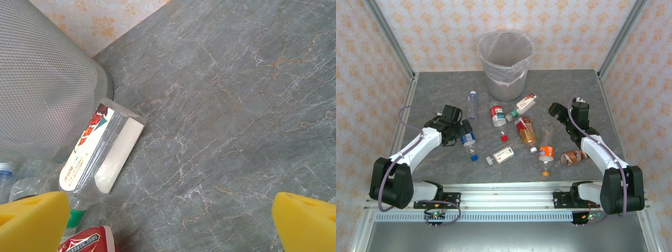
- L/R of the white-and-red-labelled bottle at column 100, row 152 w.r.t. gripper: left
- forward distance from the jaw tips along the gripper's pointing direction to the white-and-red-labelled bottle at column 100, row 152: 0.15 m
